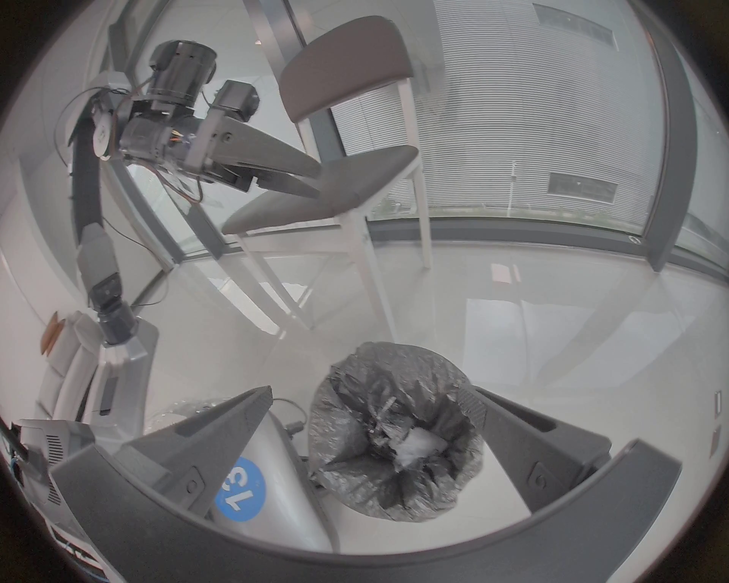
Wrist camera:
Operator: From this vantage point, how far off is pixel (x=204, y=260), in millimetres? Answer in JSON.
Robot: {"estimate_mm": 1729}
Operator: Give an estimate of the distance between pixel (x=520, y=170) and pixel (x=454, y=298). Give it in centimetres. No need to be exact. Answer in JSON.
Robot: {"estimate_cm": 54}
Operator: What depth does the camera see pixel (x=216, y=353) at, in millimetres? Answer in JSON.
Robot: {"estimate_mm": 715}
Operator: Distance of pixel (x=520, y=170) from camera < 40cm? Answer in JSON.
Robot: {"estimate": false}
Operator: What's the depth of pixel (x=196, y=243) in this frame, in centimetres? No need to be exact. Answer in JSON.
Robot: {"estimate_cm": 176}
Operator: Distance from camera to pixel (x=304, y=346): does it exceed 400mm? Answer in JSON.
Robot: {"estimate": true}
